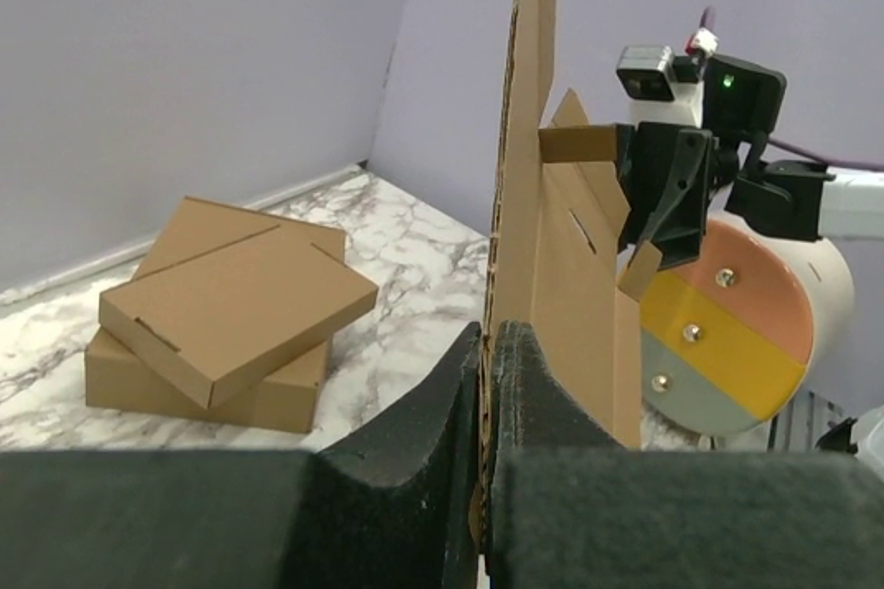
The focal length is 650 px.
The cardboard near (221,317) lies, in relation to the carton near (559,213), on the left side of it in the image.
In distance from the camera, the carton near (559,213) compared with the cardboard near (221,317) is closer.
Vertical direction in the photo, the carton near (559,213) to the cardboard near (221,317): down.
